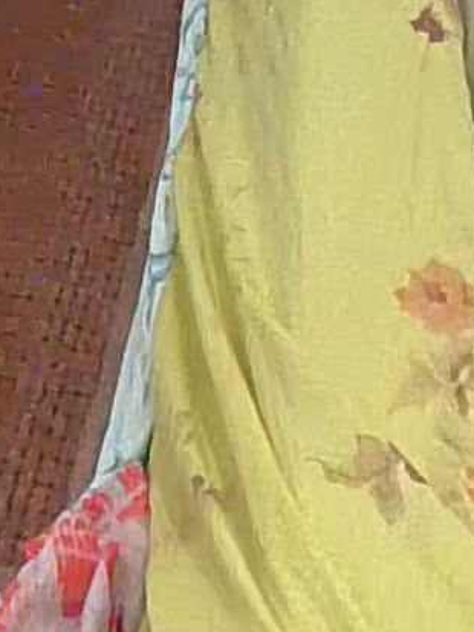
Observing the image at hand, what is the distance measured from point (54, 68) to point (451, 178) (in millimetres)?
772

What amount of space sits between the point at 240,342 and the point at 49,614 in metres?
0.247

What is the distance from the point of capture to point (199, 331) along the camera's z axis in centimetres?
82.0

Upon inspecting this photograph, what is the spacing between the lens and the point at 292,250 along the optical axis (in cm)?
77.9

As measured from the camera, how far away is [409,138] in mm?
836

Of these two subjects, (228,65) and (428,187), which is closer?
(428,187)

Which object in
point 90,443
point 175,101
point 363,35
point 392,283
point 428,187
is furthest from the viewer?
point 175,101

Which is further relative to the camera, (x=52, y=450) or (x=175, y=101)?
(x=175, y=101)

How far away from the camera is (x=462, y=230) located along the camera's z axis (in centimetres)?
78.1

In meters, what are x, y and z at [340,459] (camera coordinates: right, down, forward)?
(0.064, 0.089, 0.638)

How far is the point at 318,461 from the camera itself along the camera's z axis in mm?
641

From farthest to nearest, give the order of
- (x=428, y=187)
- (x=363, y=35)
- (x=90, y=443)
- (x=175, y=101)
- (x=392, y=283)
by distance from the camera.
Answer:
1. (x=175, y=101)
2. (x=90, y=443)
3. (x=363, y=35)
4. (x=428, y=187)
5. (x=392, y=283)

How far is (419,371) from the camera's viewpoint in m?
0.676

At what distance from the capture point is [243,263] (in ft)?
2.702

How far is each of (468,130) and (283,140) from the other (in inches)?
6.30

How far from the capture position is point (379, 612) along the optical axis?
0.558 m

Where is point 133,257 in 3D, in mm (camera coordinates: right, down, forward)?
(-123, -69, 1175)

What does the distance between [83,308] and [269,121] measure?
1.023ft

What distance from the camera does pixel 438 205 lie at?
795 mm

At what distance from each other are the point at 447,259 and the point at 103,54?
829mm

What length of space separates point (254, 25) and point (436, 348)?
0.574 metres

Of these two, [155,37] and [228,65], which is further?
[155,37]

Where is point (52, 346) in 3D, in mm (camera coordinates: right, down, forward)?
(-198, 33, 1059)
